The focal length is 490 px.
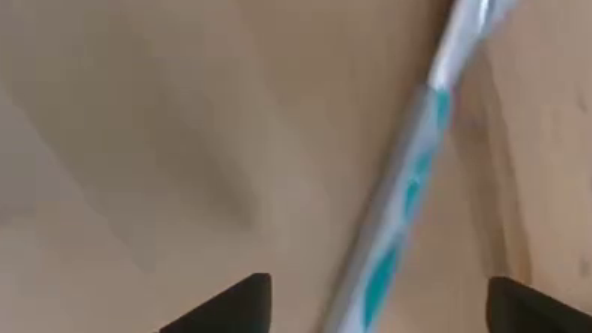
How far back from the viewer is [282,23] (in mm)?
104

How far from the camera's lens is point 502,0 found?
0.357 feet

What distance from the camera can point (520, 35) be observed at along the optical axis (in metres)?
0.11

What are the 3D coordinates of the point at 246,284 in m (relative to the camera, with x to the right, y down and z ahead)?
(-0.010, 0.023, 0.096)

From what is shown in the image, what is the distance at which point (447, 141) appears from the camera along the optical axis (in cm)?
12.3

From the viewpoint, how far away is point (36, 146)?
0.11m

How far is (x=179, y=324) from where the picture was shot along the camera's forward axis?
0.08 metres

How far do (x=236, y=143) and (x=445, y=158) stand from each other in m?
0.05

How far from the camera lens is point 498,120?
0.404 feet

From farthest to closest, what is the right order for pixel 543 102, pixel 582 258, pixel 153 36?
1. pixel 582 258
2. pixel 543 102
3. pixel 153 36

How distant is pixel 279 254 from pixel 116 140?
0.05 meters

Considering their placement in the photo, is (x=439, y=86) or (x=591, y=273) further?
(x=591, y=273)

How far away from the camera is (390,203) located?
0.13 m

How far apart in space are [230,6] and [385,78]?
37 millimetres

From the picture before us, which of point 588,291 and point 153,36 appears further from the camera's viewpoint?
point 588,291

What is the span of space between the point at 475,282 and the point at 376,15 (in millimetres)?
91

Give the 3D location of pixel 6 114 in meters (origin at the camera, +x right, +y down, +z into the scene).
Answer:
(-0.057, -0.010, 0.103)

